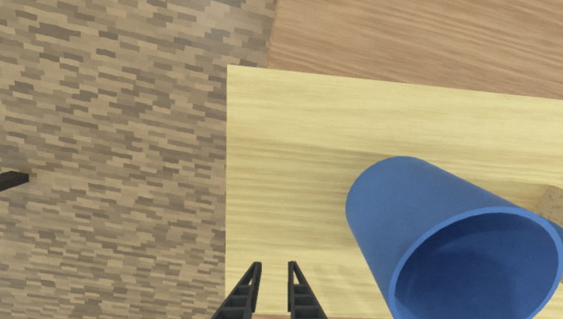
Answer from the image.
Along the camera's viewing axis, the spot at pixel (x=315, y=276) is 213 millimetres out.
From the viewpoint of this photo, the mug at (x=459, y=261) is 158 millimetres away.
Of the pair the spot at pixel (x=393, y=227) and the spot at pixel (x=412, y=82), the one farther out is the spot at pixel (x=412, y=82).
